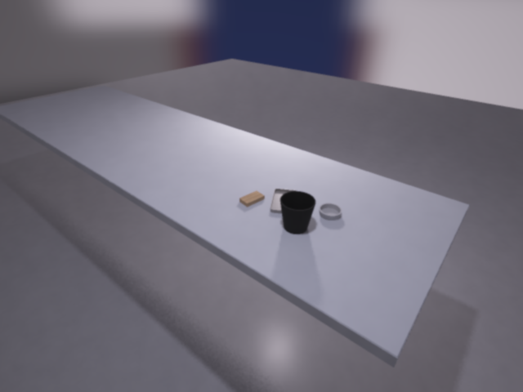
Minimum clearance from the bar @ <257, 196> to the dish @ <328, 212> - 15.2 cm
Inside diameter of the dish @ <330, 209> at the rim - 5.1 cm
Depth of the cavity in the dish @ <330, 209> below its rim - 1.2 cm
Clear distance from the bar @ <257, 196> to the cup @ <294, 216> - 10.8 cm
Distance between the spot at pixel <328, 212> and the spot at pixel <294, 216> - 14.7 cm
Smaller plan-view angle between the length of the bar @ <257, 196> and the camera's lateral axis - 41°
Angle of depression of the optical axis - 33°
